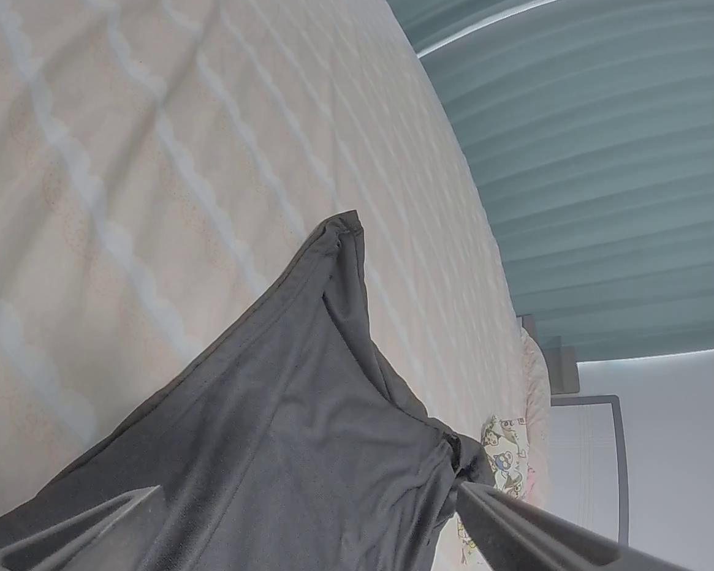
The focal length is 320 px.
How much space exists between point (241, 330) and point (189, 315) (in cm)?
3.9

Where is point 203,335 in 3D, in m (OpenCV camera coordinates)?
(-0.097, 0.030, 0.186)

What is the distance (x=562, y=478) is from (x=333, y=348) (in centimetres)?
146.9

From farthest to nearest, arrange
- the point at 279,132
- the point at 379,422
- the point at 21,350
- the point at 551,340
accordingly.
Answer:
the point at 551,340 > the point at 379,422 > the point at 279,132 > the point at 21,350

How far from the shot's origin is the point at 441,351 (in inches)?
20.18

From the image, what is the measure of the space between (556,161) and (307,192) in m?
1.43

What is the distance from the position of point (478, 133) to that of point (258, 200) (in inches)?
55.84

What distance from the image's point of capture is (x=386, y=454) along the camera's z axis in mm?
324

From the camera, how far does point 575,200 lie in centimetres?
132.6

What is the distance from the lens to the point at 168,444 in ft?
0.47

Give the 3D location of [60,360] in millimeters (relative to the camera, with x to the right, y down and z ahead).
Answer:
(-144, 32, 111)

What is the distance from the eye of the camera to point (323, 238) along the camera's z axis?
299mm

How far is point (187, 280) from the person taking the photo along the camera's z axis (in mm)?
184

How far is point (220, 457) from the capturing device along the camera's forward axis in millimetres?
168

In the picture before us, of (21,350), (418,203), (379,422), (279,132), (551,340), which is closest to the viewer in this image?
(21,350)

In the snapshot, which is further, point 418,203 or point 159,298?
point 418,203

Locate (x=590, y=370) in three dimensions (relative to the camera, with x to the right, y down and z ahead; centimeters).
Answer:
(136.0, 43.1, 159.2)

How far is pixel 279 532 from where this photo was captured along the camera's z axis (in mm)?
188

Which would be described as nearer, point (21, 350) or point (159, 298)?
point (21, 350)

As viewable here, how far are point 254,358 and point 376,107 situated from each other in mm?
487

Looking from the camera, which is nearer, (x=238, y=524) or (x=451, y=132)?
(x=238, y=524)

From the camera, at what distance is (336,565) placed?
22.4 centimetres

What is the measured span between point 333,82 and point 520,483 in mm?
843
